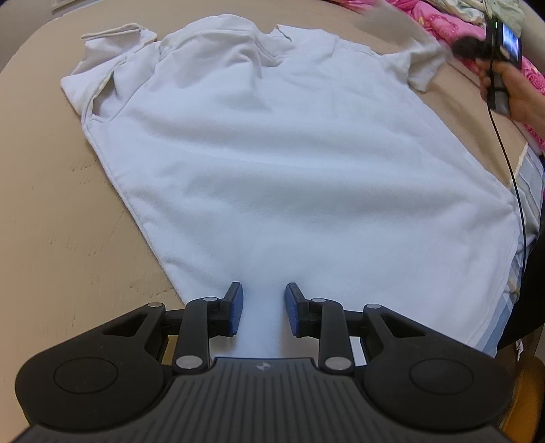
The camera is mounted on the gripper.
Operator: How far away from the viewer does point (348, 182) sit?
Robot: 16.7 cm
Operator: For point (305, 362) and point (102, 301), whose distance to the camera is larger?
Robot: Point (102, 301)
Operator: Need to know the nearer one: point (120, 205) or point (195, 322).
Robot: Point (195, 322)
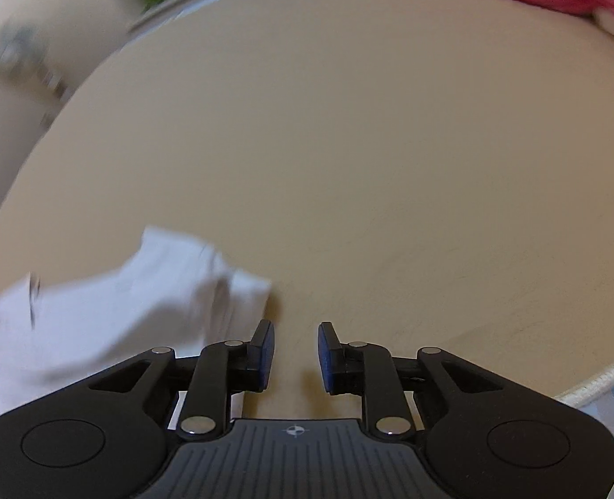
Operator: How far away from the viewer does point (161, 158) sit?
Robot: 40.7 cm
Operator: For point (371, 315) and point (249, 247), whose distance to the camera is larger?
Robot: Point (249, 247)
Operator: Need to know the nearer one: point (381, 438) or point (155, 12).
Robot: Point (381, 438)
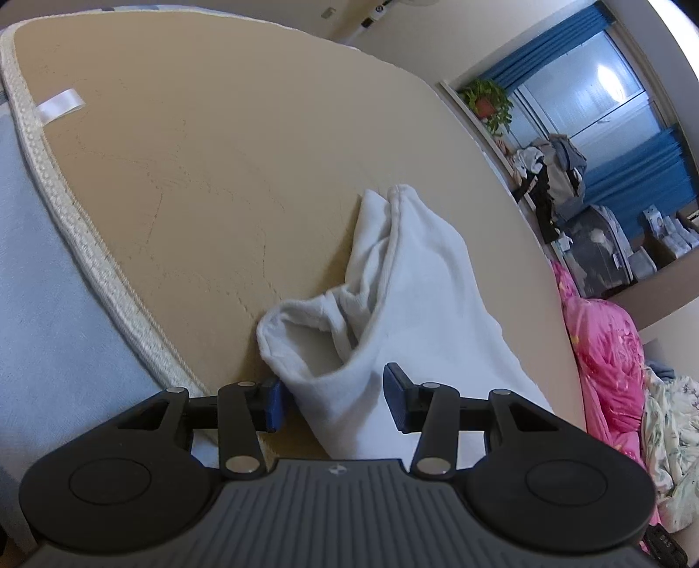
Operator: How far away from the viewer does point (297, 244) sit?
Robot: 20.2 cm
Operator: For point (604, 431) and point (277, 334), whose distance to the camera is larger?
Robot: Point (604, 431)
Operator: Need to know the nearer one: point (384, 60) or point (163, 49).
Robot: Point (163, 49)
